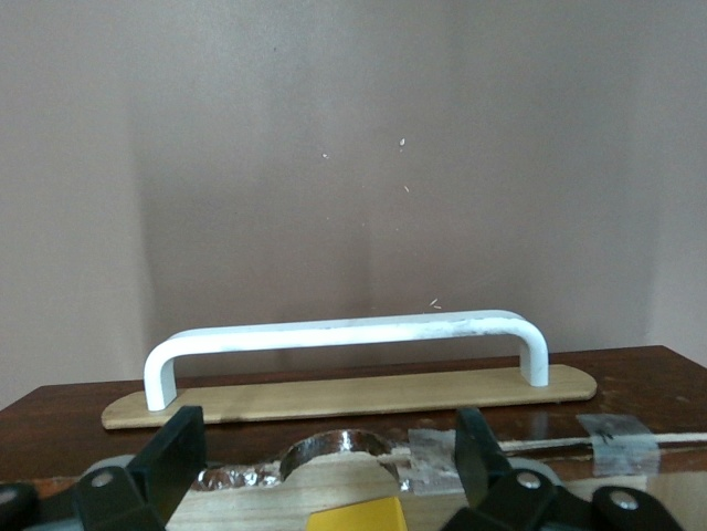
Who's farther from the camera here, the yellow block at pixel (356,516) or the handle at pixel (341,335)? the handle
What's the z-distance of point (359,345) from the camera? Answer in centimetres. 33.6 centimetres
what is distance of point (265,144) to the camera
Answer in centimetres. 30.0 centimetres
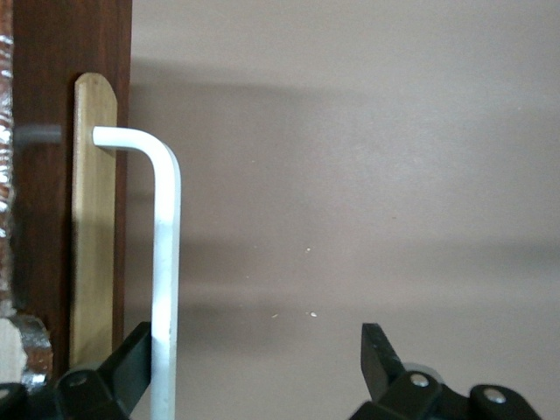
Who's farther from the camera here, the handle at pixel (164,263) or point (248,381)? point (248,381)
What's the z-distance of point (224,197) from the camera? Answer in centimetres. 28.2 centimetres
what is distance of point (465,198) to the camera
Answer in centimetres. 28.3 centimetres
